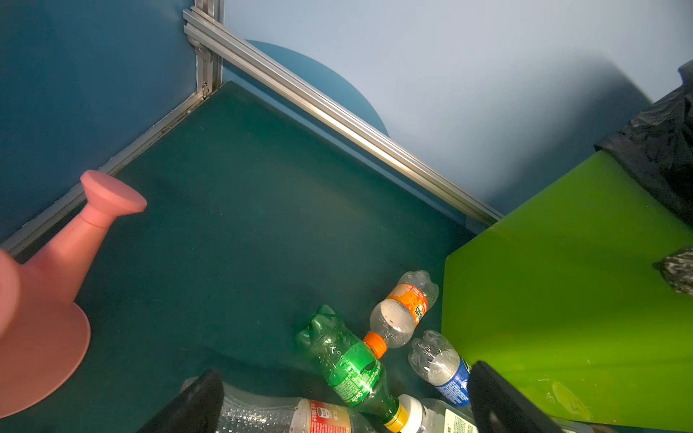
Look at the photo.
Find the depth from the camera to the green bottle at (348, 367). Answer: In camera coordinates, the green bottle at (348, 367) has a depth of 0.273 m.
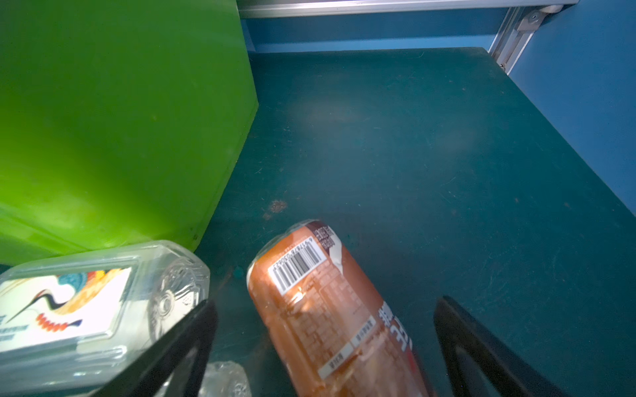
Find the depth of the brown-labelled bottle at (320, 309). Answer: In camera coordinates, the brown-labelled bottle at (320, 309) has a depth of 0.099 m.
